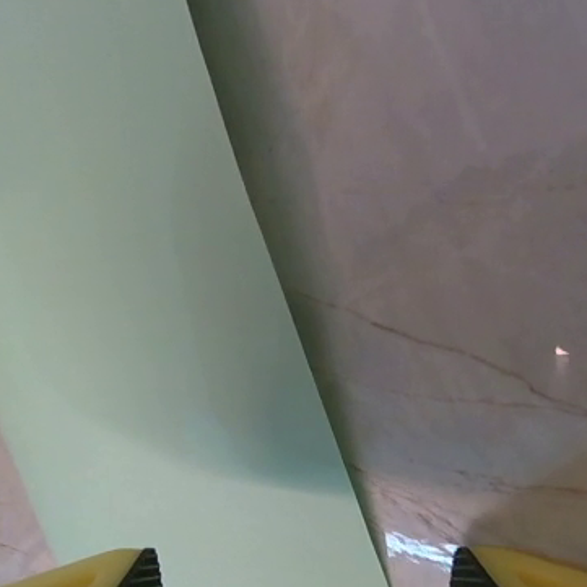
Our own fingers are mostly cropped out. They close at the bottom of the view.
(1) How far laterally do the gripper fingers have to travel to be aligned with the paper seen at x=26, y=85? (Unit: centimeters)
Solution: My estimate is 4.3 cm to the left.
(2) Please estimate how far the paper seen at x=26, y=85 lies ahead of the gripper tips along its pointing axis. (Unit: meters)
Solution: Approximately 0.037 m.
